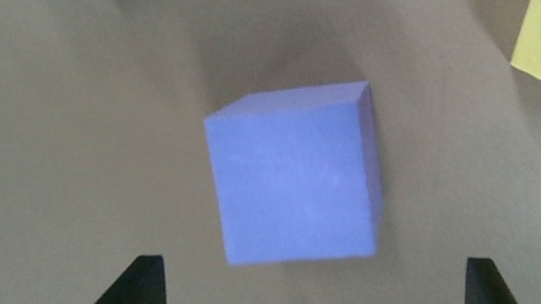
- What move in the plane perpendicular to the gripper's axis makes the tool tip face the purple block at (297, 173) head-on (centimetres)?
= left 0.9, up 2.9
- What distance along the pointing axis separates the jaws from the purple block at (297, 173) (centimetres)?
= 3.3
